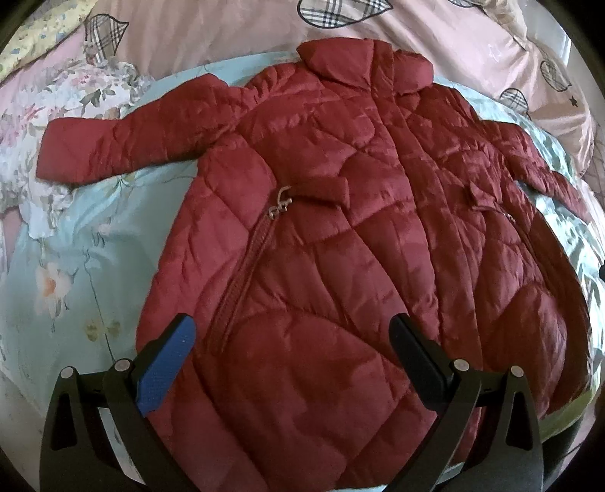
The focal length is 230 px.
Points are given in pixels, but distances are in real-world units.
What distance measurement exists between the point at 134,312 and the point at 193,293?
9.1 centimetres

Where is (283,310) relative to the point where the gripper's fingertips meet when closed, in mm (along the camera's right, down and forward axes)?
(-6, 11, 40)

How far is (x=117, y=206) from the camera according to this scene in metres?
0.26

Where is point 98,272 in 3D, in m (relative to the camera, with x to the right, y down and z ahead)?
(-0.229, 0.029, 0.206)

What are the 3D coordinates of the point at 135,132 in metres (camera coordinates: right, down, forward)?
(-0.251, -0.186, 0.279)

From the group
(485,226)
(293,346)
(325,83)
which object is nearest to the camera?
(293,346)

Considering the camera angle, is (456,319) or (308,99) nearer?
(456,319)

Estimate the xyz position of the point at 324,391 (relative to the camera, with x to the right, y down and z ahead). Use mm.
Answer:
(22, 94, 133)

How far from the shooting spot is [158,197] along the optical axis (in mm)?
259

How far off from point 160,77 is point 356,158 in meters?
0.52

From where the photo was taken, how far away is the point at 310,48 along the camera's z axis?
0.30 metres

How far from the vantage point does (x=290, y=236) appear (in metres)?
0.20

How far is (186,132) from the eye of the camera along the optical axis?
0.26m

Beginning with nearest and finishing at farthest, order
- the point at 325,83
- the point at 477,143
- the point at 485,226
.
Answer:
the point at 485,226, the point at 477,143, the point at 325,83

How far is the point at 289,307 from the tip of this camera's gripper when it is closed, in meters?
0.04

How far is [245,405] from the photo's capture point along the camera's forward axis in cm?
12.4

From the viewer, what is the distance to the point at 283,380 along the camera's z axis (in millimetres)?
136

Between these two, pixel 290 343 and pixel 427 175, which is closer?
pixel 290 343

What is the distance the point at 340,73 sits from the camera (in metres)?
0.31

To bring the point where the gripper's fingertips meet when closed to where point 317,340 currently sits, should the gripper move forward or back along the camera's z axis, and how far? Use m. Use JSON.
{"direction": "forward", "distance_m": 0.027}

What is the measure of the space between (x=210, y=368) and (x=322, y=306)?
0.308 feet

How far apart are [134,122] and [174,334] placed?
38.9 cm

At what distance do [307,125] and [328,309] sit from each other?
21.4cm

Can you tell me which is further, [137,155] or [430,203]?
[137,155]

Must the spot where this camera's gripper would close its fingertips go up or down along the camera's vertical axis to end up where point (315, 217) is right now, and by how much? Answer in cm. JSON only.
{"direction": "up", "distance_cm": 6.2}

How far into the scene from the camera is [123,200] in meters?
0.26

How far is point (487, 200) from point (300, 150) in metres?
0.24
